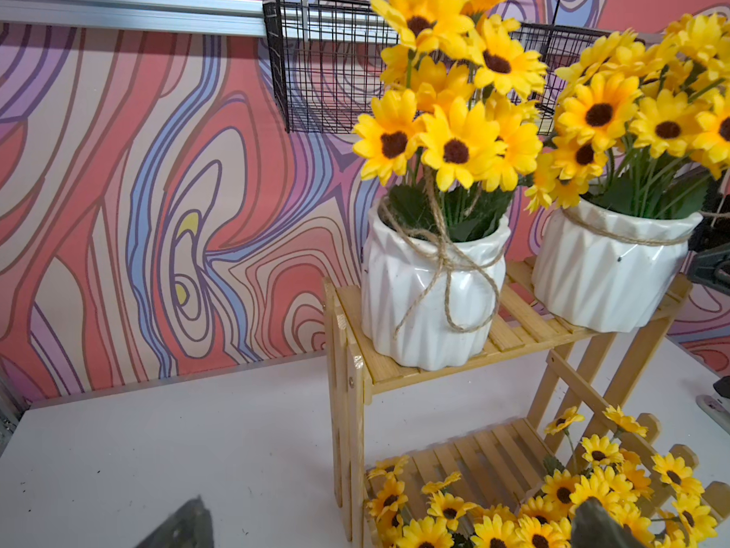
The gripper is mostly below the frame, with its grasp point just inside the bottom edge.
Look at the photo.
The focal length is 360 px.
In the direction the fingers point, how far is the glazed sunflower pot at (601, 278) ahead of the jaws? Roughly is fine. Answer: roughly 17 centimetres
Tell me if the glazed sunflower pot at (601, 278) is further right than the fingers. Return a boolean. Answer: true
